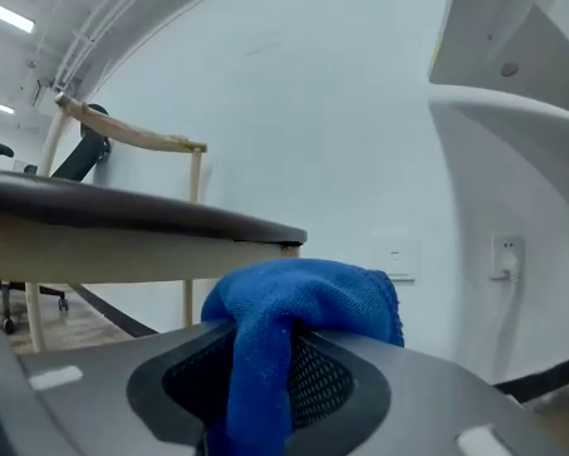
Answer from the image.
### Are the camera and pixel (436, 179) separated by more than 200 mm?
yes

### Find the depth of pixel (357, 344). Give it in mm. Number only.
73

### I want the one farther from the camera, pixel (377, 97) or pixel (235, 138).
pixel (235, 138)

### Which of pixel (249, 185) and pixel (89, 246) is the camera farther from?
pixel (249, 185)

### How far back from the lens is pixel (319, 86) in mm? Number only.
444

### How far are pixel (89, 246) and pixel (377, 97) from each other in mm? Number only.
573

